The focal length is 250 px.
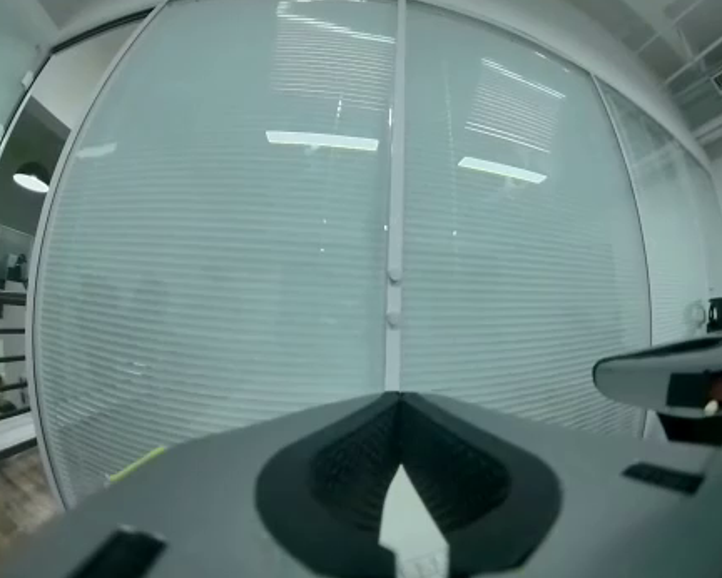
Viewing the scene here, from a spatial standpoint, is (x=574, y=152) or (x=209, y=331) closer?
(x=209, y=331)

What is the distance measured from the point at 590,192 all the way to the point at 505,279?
54.9 centimetres

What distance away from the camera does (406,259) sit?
0.56m

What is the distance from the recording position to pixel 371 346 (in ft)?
1.80

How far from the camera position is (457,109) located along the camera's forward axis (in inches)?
23.93

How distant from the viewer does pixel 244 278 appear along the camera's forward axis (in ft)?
1.77

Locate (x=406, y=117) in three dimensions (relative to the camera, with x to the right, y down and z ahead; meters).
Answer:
(0.112, -0.468, 0.591)

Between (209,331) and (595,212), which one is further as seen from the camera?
(595,212)

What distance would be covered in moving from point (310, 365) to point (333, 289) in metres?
0.17

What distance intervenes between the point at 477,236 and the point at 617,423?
0.88 metres

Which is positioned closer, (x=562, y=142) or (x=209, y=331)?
(x=209, y=331)

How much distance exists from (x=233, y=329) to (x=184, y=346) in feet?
0.40

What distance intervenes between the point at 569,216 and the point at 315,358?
844 millimetres

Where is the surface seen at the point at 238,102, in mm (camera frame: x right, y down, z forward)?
(-352, -491, 564)

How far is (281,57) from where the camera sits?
0.58 m

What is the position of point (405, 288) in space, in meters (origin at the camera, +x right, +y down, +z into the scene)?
(0.098, -0.001, 0.554)

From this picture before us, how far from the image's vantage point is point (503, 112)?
623mm

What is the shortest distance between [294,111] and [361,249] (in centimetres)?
41.7

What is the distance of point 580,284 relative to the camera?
59.5 cm

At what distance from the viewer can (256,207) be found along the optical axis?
0.55 m

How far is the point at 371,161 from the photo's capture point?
0.58 metres
